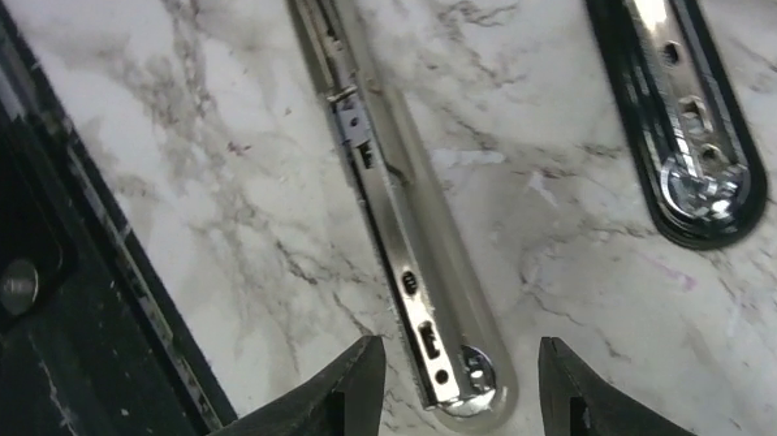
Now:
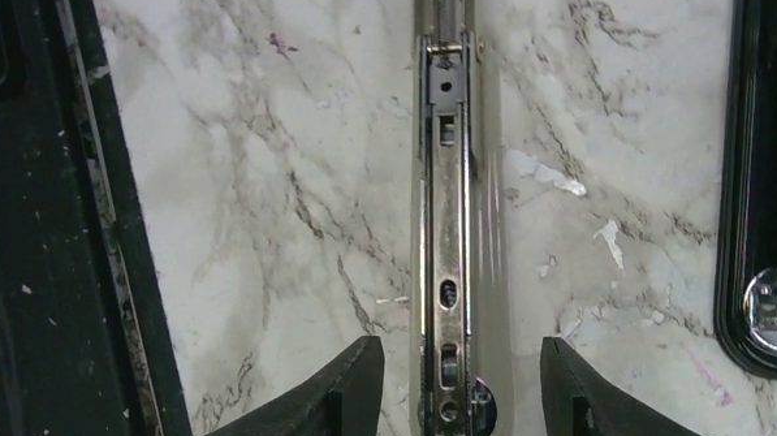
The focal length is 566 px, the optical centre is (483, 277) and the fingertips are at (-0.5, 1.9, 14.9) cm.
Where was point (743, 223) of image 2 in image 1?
[643, 124]
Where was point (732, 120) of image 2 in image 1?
[600, 44]
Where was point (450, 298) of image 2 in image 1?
[413, 287]
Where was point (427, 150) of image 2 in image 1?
[355, 178]
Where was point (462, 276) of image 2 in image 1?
[415, 264]
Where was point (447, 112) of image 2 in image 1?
[361, 141]
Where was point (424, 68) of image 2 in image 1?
[332, 116]
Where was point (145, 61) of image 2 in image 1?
[150, 205]
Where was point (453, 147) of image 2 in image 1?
[376, 167]
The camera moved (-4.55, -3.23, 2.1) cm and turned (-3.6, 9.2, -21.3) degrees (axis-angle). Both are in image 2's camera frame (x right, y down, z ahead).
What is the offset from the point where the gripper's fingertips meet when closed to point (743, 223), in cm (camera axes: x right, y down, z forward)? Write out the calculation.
Same point in image 1: (643, 124)
Lens distortion: small
Without the rotation = (643, 124) rotated by (3.6, -9.2, 21.3) degrees = (601, 144)
Parallax in x = 601 - 743 = -142 px
Pixels from centre = 601 - 483 = 118 px
Depth = (focal length · move right - pixels from centre · move ahead) / parallax = (566 · (-4.55) - 118 · 2.1) / (-142) = (-2575.3 - 247.8) / (-142) = -2823.1 / (-142) = 19.9 cm
Right of the camera = (x - centre x) · depth / focal length = (743 - 483) · 19.9 / 566 = 9.1 cm
Down from the camera = (y - centre y) · depth / focal length = (223 - 277) · 19.9 / 566 = -1.9 cm
Offset = (right, down, depth) - fingertips = (9.1, -1.9, 19.9) - (-0.5, 1.9, 14.9) = (9.6, -3.8, 5.0) cm
Between the fingers? no
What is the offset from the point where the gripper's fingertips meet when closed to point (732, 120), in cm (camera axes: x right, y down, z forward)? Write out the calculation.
Same point in image 1: (600, 44)
Lens distortion: small
Without the rotation = (600, 44) rotated by (3.6, -9.2, 21.3) degrees = (593, 52)
Parallax in x = 593 - 732 = -139 px
Pixels from centre = 593 - 483 = 110 px
Depth = (focal length · move right - pixels from centre · move ahead) / parallax = (566 · (-4.55) - 110 · 2.1) / (-139) = (-2575.3 - 231) / (-139) = -2806.3 / (-139) = 20.2 cm
Right of the camera = (x - centre x) · depth / focal length = (732 - 483) · 20.2 / 566 = 8.9 cm
Down from the camera = (y - centre y) · depth / focal length = (120 - 277) · 20.2 / 566 = -5.6 cm
Offset = (right, down, depth) - fingertips = (8.9, -5.6, 20.2) - (-0.5, 1.9, 14.9) = (9.4, -7.5, 5.3) cm
Between the fingers? no
